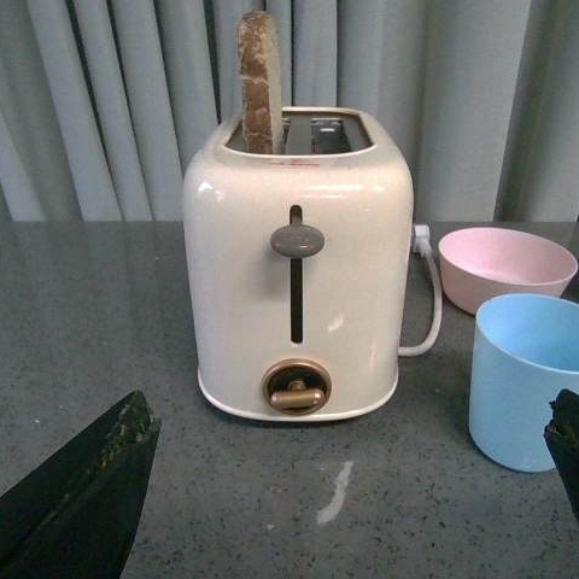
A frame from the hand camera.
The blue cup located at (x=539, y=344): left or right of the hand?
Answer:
right
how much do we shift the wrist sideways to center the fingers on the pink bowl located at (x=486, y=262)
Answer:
7.1 inches right
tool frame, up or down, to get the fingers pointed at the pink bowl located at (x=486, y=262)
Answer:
down
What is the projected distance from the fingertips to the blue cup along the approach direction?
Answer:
6.4 inches
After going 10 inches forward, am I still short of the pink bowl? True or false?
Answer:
true
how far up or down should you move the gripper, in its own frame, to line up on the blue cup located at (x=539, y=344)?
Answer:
4.1 inches down
